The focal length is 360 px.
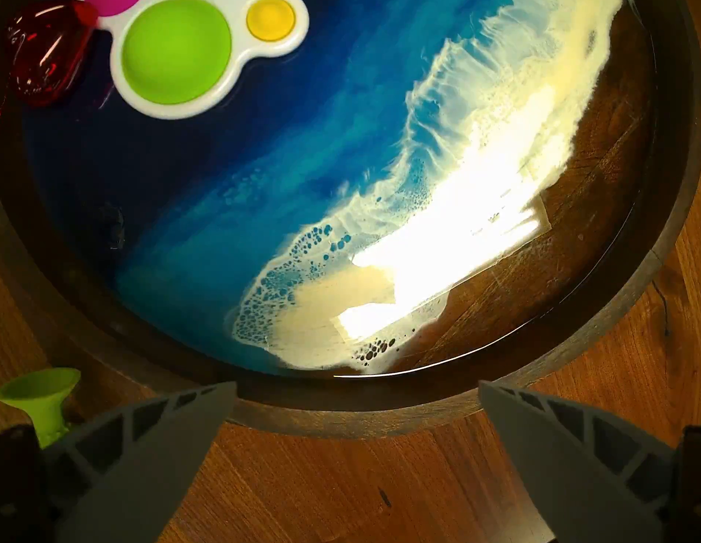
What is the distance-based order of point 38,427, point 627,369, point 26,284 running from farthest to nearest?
point 627,369
point 38,427
point 26,284

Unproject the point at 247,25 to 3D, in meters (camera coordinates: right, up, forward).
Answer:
(-0.053, 0.128, 0.176)

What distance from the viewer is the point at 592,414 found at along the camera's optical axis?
0.07m

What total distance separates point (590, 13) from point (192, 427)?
11.91 inches

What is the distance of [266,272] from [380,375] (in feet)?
0.29

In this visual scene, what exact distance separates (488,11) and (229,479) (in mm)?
333

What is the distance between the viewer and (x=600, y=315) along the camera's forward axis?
182 mm

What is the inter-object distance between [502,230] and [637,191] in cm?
10.2

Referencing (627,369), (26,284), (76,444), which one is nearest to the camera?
(76,444)

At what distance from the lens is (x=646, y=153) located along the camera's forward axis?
0.680 feet

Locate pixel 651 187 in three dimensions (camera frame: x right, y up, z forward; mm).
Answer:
(192, 55, 202)

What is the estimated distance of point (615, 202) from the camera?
8.26 inches

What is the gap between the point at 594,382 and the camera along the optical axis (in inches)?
9.38

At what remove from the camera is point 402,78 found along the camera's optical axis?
0.19 meters

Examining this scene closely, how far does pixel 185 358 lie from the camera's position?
7.18 inches

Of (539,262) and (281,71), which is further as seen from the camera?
(539,262)

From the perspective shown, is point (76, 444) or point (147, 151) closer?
point (76, 444)

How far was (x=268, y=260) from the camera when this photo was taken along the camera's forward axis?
19.7 centimetres

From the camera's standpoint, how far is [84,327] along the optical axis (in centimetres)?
15.6

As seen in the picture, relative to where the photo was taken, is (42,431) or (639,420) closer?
(42,431)

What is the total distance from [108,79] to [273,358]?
7.13 inches

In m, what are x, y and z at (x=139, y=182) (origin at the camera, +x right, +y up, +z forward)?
(-0.114, 0.049, 0.187)

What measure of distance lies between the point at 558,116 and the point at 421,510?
27.8 centimetres
